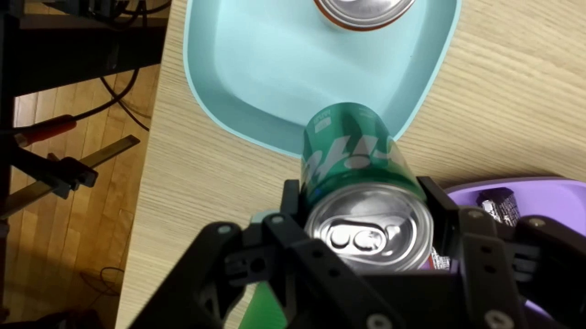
how far away is the spot at pixel (228, 152) from the camera in this shot
Reply in plain English.
Answer: Looks like 0.315 m.
How far does the light-blue plate at pixel (293, 82) lie from the point of view of this shot? Reply in plain English.
Answer: The depth is 0.282 m.
how far away is the spot at pixel (73, 134) from the camera in this shot
Reply in plain English.
Answer: Around 1.151 m.
